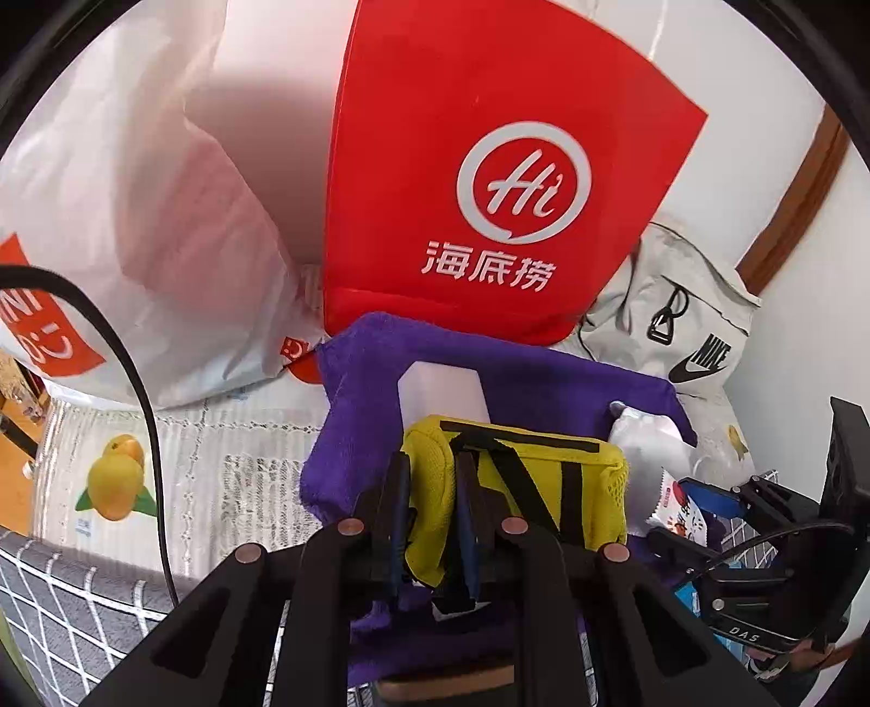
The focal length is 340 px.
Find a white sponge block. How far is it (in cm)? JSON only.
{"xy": [430, 389], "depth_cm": 20.4}
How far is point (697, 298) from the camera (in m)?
0.262
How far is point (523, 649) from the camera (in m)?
0.041
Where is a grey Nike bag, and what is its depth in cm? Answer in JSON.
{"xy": [675, 312], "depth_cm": 27.2}
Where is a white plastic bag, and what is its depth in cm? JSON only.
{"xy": [188, 239], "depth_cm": 11.0}
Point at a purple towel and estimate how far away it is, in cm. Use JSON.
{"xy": [536, 389], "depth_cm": 27.5}
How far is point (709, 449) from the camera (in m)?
0.322
